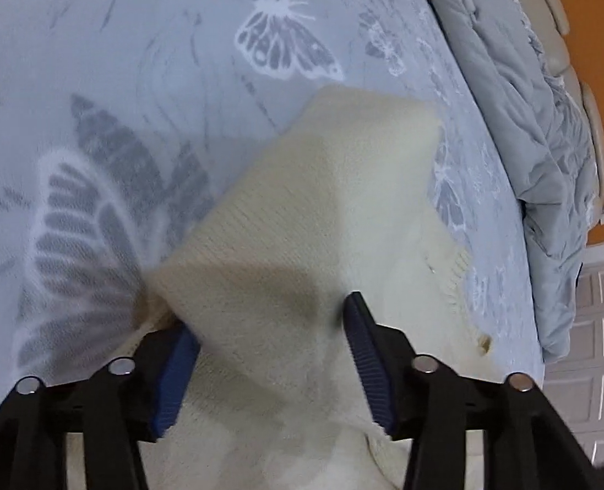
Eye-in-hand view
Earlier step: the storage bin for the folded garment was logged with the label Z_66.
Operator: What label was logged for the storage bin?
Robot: The storage bin was logged with the label Z_66.
Operator: Which object lies further away from the lens, the surface at (504, 329) or the surface at (28, 54)? Answer in a sentence.
Robot: Comparing how far the surface at (504, 329) and the surface at (28, 54) are from the camera, the farther is the surface at (504, 329).
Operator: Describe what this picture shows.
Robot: A black gripper is over a crumpled cream cloth item lying on a blue-grey bed cover with a butterfly pattern, with grey bedding bunched up to the right.
Operator: Determine whether the spot at (523, 119) is positioned at a distance of less than 10 inches from the camera.
Robot: No.
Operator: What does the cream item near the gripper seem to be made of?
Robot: Soft fabric
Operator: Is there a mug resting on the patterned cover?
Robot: No, there is no mug on the patterned cover.
